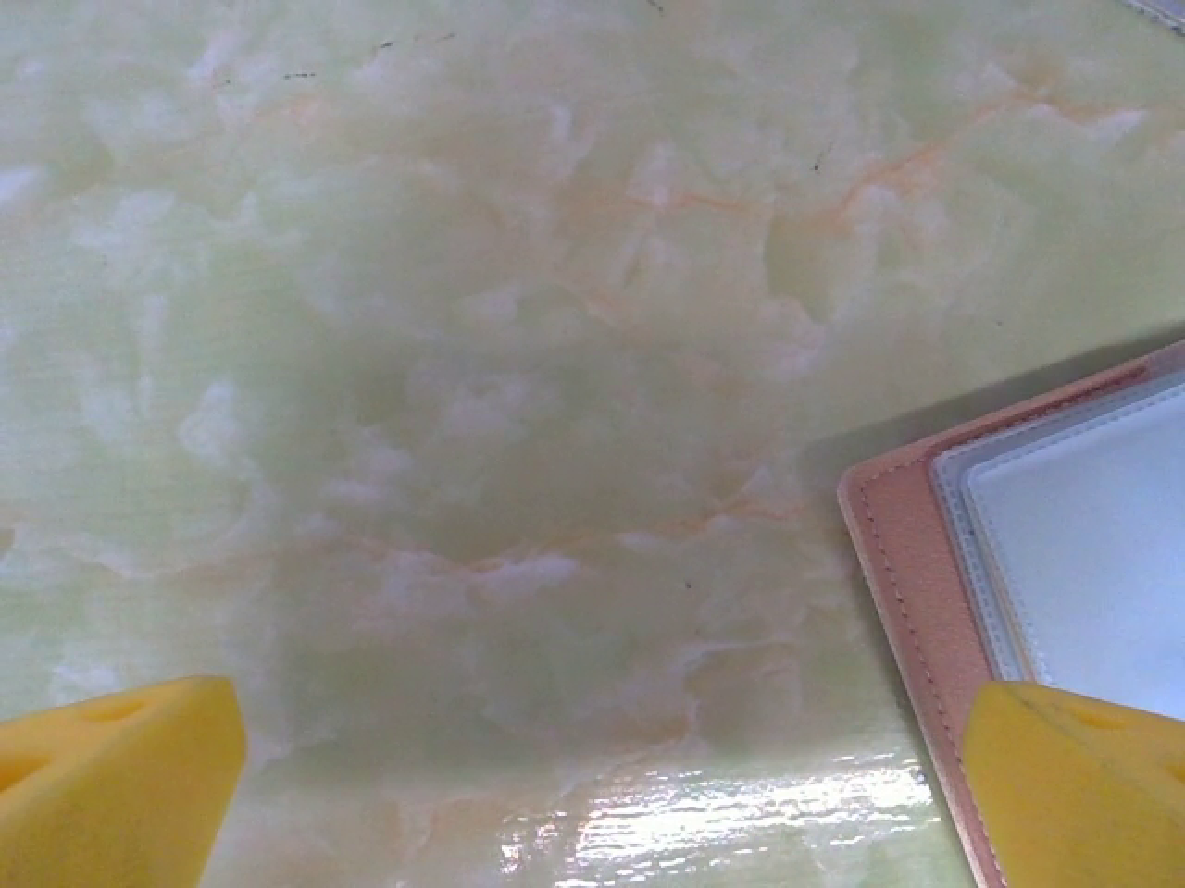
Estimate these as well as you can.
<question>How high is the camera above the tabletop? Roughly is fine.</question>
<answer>13 cm</answer>
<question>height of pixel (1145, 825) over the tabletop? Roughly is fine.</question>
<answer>7 cm</answer>
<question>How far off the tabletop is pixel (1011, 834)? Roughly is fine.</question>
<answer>5 cm</answer>
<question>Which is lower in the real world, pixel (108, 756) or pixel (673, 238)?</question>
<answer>Pixel (673, 238)</answer>
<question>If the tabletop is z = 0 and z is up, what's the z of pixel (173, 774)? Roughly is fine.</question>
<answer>5 cm</answer>
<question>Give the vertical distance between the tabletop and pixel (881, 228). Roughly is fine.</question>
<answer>0 cm</answer>
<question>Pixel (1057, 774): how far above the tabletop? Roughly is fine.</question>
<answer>6 cm</answer>
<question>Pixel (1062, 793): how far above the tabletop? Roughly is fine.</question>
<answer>6 cm</answer>
